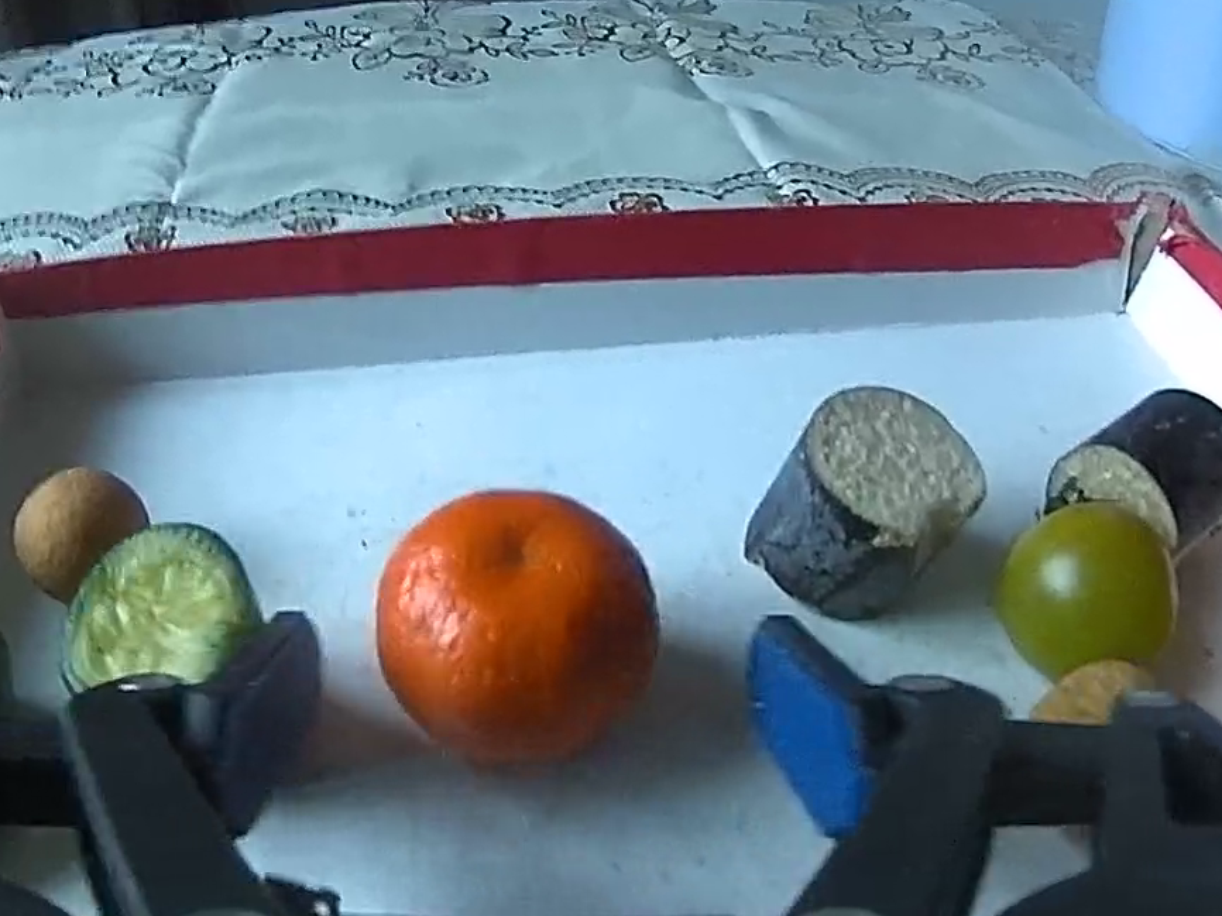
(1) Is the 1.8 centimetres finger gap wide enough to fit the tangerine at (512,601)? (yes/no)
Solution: no
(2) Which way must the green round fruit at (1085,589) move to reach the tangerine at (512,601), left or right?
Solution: left
